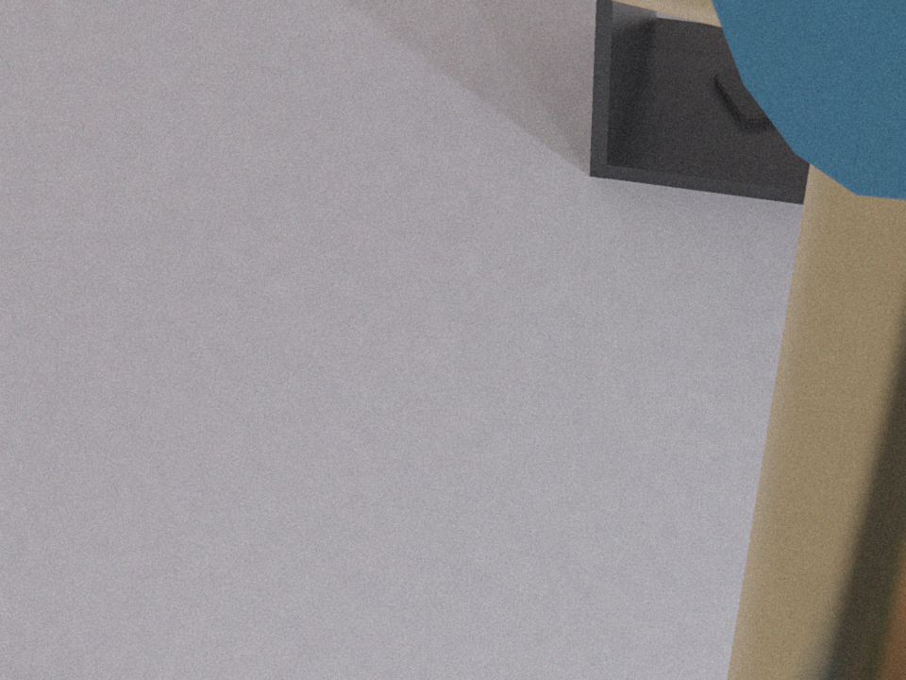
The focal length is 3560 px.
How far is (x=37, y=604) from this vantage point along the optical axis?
246.6 centimetres

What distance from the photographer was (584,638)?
8.016ft

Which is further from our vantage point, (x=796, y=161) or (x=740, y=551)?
(x=796, y=161)

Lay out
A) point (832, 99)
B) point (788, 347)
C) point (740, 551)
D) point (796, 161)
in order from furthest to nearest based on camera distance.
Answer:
point (796, 161) → point (740, 551) → point (788, 347) → point (832, 99)

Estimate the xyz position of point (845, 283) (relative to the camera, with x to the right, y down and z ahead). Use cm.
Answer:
(9.3, -1.3, 84.2)

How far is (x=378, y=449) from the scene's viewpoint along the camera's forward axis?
8.551 feet

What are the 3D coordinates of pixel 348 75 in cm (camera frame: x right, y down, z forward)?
(-8.8, -22.3, 300.6)

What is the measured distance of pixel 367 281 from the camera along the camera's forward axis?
277.1 centimetres

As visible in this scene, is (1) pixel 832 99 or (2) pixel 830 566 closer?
(1) pixel 832 99

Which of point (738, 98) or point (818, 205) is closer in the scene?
point (818, 205)

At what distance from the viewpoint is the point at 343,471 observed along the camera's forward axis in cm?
258.5

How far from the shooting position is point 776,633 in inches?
36.29

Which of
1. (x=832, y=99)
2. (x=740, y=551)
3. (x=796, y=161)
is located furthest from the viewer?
(x=796, y=161)

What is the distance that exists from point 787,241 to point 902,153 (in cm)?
204.6

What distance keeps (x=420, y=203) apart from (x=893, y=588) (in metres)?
1.978

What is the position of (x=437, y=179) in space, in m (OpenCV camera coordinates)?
(-0.013, -0.129, 2.883)

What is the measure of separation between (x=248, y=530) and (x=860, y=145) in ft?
5.790

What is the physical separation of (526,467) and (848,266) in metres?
1.757

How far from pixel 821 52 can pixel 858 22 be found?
1.7 cm

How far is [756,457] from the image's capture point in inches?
102.46

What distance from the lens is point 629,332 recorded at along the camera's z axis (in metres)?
2.722

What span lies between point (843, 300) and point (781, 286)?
1.934 metres

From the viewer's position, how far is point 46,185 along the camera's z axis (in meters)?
2.872
